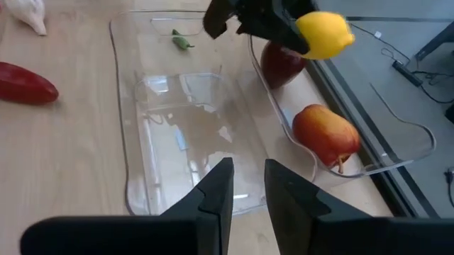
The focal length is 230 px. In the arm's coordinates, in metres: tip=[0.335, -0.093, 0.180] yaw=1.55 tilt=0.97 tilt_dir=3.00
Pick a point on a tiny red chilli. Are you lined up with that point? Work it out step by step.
Tiny red chilli: at (25, 88)
Where the gripper would land if it went straight down: (209, 236)
Gap right in the picture ≈ -0.240 m
Gap up in the picture ≈ 0.153 m
Picture right, in the arm's axes = (cos(yaw), sin(yaw)) = (cos(1.55), sin(1.55)) = (0.021, 1.000)
Picture up, in the arm's axes = (-sin(yaw), cos(yaw)) = (-1.000, 0.021)
Move = gap right · picture right + gap up · picture up = -0.240 · (0.021, 1.000) + 0.153 · (-1.000, 0.021) = (-0.158, -0.237) m
Goal = tip + move = (0.335, -0.093) + (-0.158, -0.237) = (0.177, -0.330) m
Length of the move = √((-0.158)² + (-0.237)²) = 0.285 m
Lined up (within 0.02 m)? 0.285 ≥ 0.02, so no
